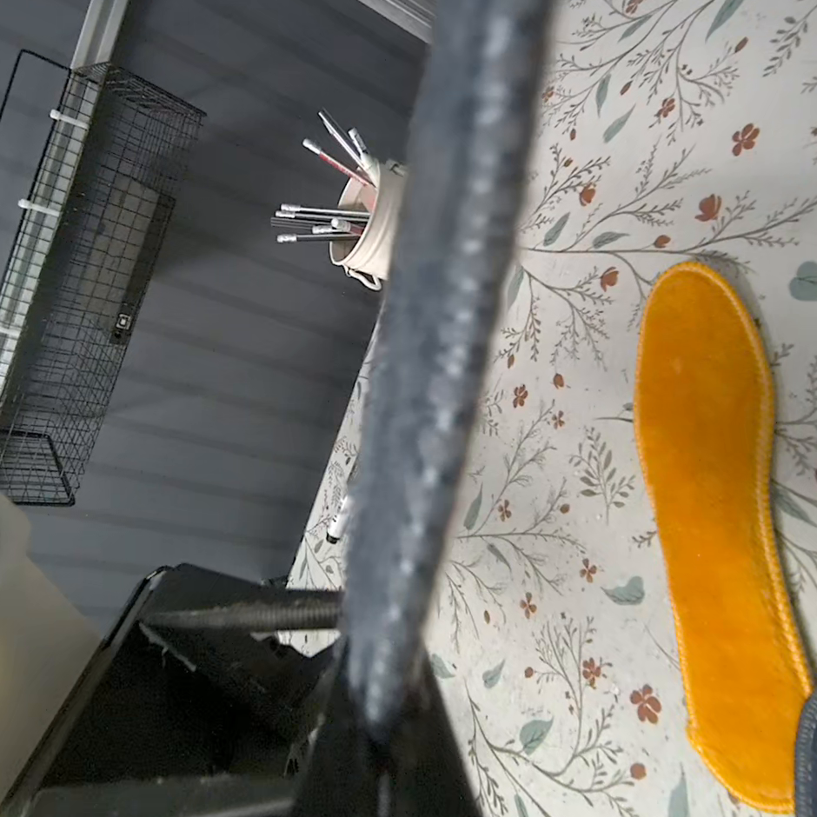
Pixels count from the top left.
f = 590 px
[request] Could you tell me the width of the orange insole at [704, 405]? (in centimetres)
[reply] 5.2 cm
